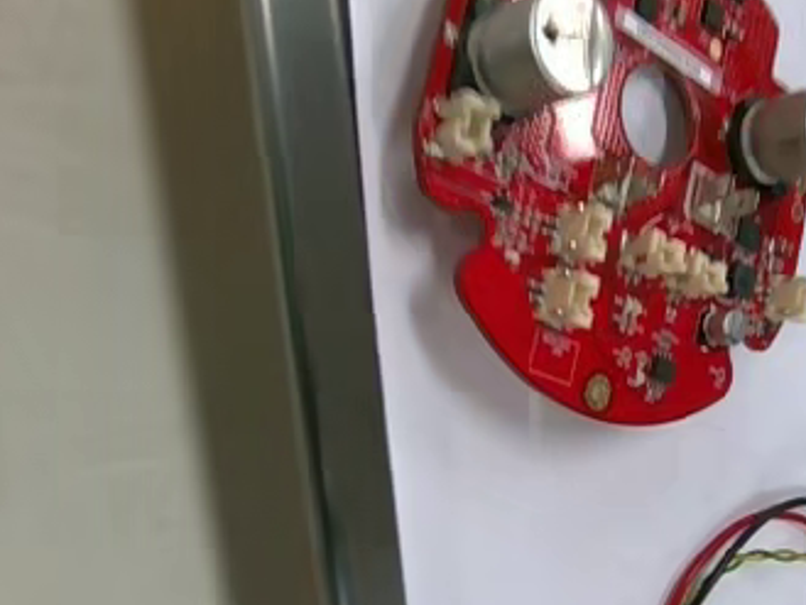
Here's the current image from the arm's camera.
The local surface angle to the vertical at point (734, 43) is 90 deg.
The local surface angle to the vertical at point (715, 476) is 89 deg.
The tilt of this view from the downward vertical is 31 deg.
